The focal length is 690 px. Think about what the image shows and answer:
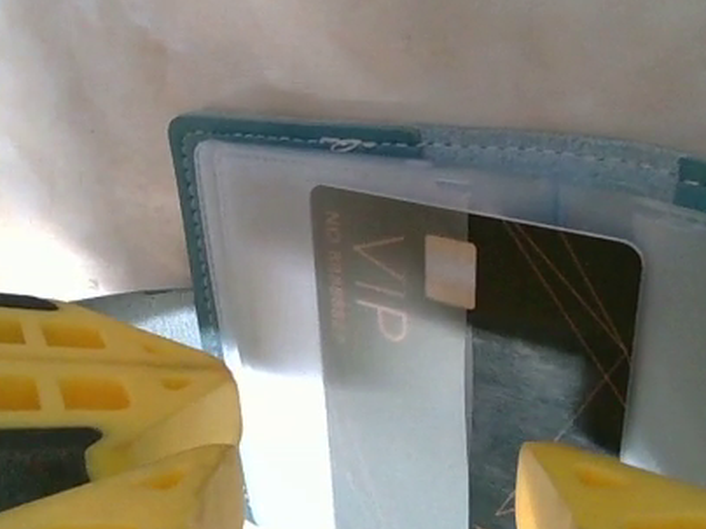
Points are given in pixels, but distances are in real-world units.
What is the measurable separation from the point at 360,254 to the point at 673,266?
0.051 metres

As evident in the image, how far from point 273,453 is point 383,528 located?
0.030 m

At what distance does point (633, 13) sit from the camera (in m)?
0.087

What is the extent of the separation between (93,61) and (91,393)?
8.2cm

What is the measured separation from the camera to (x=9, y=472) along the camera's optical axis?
0.283 ft

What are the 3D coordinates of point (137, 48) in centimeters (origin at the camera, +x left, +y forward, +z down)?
(4.6, 14.4, -4.6)

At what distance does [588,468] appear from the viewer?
8.2cm

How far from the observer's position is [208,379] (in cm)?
12.2

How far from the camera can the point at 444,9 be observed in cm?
10.2

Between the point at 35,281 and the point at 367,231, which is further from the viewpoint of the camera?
the point at 35,281

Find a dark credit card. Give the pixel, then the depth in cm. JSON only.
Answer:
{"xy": [516, 315], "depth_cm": 10.8}

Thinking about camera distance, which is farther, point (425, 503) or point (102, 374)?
point (425, 503)

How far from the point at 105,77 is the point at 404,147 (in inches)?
3.14

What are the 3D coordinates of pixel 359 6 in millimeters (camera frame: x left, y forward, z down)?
(-1, 111, -43)

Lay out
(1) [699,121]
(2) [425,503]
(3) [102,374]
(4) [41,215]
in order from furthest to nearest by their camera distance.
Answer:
(4) [41,215]
(2) [425,503]
(3) [102,374]
(1) [699,121]

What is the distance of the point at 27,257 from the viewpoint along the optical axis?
0.204 metres

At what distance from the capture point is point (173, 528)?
2.78 inches

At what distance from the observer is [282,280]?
0.136 meters
